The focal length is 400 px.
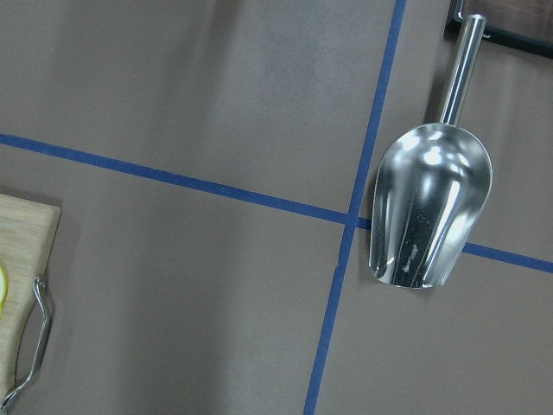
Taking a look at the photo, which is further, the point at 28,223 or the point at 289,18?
the point at 289,18

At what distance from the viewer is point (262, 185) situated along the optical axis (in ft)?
1.213

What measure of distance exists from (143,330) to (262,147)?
7.78 inches

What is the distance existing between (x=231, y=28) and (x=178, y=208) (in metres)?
0.177

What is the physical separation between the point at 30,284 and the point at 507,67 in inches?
18.90

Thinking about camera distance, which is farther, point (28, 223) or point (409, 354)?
point (409, 354)

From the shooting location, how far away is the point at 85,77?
0.369 meters

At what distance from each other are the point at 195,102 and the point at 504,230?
1.029 ft

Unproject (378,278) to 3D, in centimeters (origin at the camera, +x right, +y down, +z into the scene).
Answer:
(9.0, 6.5, 35.7)

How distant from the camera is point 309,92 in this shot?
376mm

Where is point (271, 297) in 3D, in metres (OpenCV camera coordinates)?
(-0.005, 0.084, 0.365)

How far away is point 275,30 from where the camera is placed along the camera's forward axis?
378mm

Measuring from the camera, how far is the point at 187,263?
36.4cm

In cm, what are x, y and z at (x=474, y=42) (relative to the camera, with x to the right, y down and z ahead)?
(16.6, -13.7, 33.5)

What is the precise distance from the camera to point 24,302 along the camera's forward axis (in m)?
0.342

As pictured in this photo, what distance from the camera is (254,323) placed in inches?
14.29

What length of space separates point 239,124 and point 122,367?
0.799 ft

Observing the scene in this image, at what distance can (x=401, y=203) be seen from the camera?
345 mm

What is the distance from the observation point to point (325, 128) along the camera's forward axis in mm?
375

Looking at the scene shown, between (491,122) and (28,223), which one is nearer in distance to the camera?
(28,223)

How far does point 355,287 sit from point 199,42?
10.66 inches
